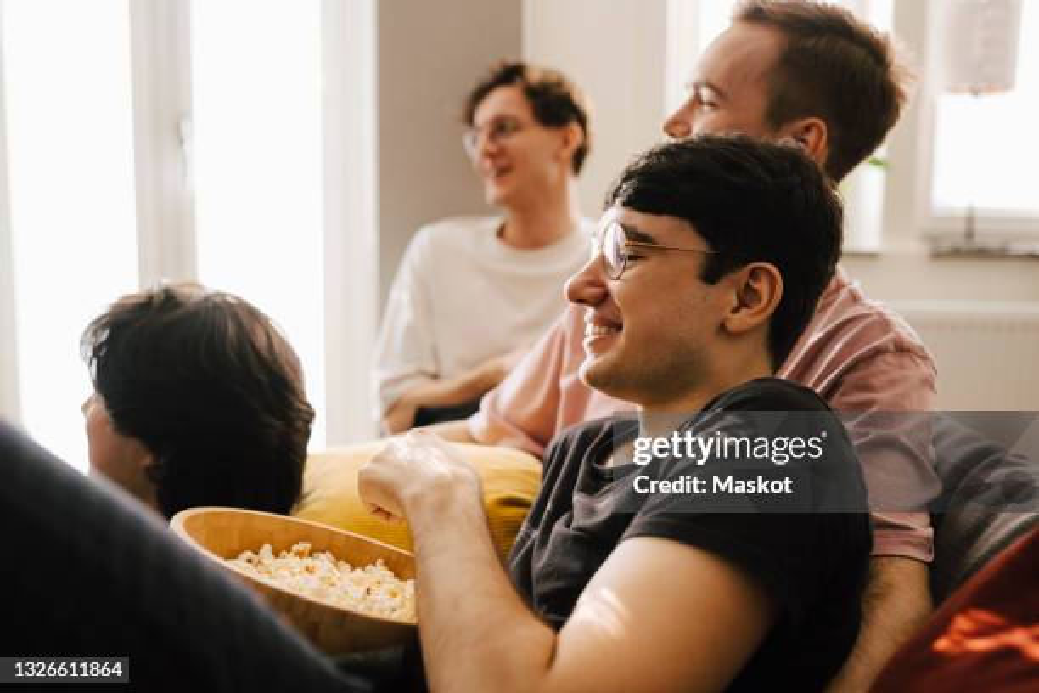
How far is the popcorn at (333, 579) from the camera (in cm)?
117.6
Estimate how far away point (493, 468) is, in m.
1.657
